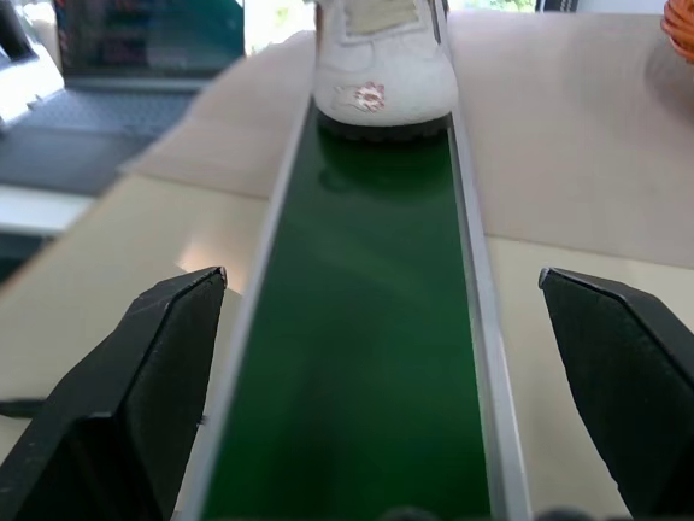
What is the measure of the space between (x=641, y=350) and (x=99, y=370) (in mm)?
78

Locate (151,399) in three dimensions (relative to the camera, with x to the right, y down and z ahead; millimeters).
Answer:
(-27, 19, 66)

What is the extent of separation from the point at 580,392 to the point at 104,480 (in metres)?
0.079

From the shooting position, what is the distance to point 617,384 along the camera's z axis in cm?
7.7

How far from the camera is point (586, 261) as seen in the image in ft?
0.772

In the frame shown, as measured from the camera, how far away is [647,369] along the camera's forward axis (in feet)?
0.230

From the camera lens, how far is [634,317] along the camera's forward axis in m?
0.074

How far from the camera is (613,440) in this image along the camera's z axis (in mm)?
77

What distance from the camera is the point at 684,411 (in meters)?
0.063

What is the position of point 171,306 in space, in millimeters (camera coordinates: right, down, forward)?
(-28, 7, 76)

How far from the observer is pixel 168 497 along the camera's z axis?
0.070 meters

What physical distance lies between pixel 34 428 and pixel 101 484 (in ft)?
0.036

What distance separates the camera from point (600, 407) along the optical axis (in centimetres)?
8.1

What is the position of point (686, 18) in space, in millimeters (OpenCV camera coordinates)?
(226, -161, 316)

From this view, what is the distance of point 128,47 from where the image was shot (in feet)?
2.478
